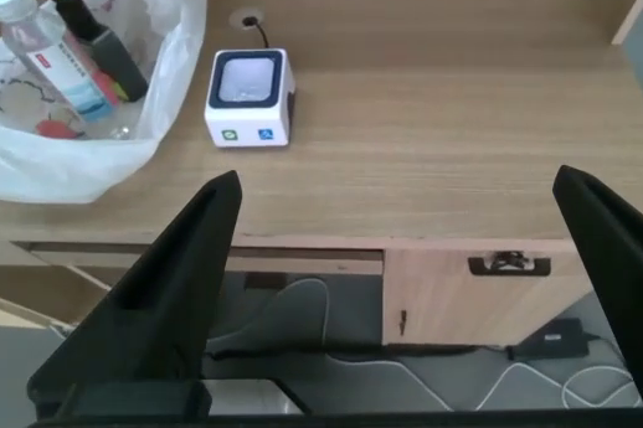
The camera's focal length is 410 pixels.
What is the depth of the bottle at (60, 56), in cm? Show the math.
True size ≈ 5.0 cm
Edge pixels: (40, 75), (76, 42)
Size in the image = √((76 - 40)² + (75 - 42)²) = 49 px
Depth = focal length × true size / size in the image = 410 × 5.0 / 49 = 41.8 cm
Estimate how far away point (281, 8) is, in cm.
69.0
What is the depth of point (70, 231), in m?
0.47
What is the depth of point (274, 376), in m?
1.05
